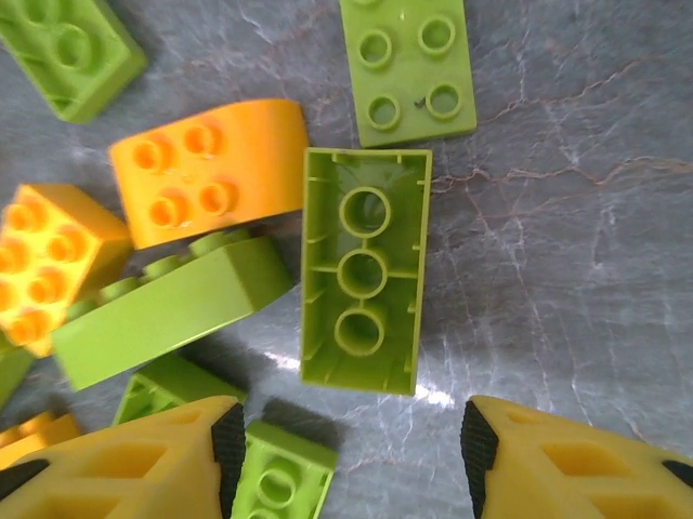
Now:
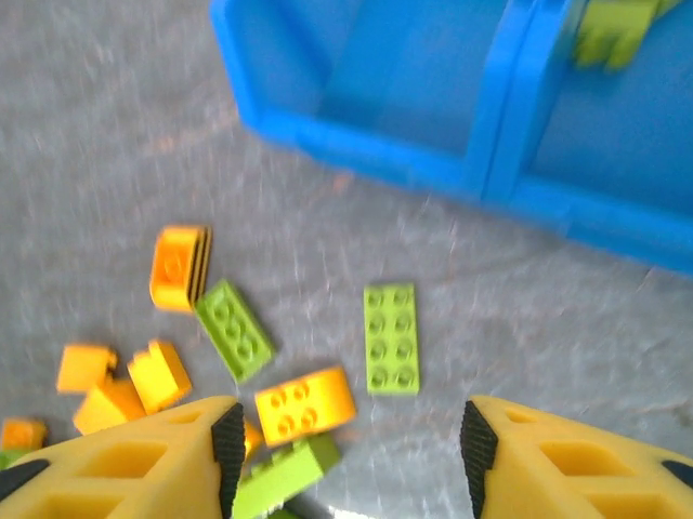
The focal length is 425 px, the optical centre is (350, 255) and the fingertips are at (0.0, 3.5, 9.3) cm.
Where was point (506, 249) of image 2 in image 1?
out of view
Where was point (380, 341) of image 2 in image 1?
[380, 25]
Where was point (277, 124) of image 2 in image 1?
out of view
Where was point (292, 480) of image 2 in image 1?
[192, 314]
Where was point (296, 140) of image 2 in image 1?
out of view
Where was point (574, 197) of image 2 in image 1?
out of view
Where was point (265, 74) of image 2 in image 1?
out of view
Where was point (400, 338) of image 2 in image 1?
[427, 12]
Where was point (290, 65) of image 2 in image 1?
out of view
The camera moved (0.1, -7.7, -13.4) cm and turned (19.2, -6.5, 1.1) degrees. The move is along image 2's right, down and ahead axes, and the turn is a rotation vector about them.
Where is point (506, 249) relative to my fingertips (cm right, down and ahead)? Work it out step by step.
Same point in image 1: out of view, so can't triangulate
Estimated depth ≈ 25.4 cm
Right of the camera = (x - centre x) * depth / focal length = (506 - 350) * 25.4 / 425 = 9.3 cm
Down from the camera = (y - centre y) * depth / focal length = (249 - 255) * 25.4 / 425 = -0.4 cm
Offset = (right, down, depth) - fingertips = (9.3, -0.4, 25.4) - (0.0, 3.5, 9.3) = (9.3, -3.9, 16.1) cm
Would the fingertips close on that exact spot? no
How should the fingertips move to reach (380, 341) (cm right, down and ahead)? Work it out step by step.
Same point in image 1: (380, 25)
Lens distortion: small
Without the rotation = (380, 25) rotated by (-19.2, 6.5, -1.1) degrees = (421, 183)
Shift in y = 183 - 341 = -158 px
Pixels from centre = 183 - 255 = -72 px
Depth = (focal length * move down - pixels from centre * move ahead) / shift = (425 * (-7.7) - (-72) * (-13.4)) / (-158) = (-3272.5 - 964.8) / (-158) = -4237.3 / (-158) = 26.8 cm
Right of the camera = (x - centre x) * depth / focal length = (380 - 350) * 26.8 / 425 = 1.9 cm
Down from the camera = (y - centre y) * depth / focal length = (341 - 255) * 26.8 / 425 = 5.4 cm
Offset = (right, down, depth) - fingertips = (1.9, 5.4, 26.8) - (0.0, 3.5, 9.3) = (1.9, 1.9, 17.5) cm
Would the fingertips close on that exact spot? no
